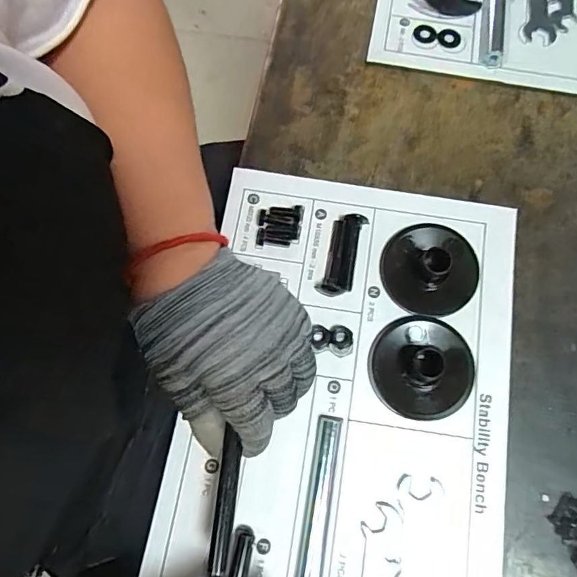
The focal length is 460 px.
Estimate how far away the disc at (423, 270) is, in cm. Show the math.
Opposite edges: (379, 270), (479, 270)
Physical size ≈ 7.4 cm
Apparent size = 479 − 379 = 100 px
Depth = focal length × physical size ÷ apparent size = 460 × 7.4 ÷ 100 = 34.0 cm
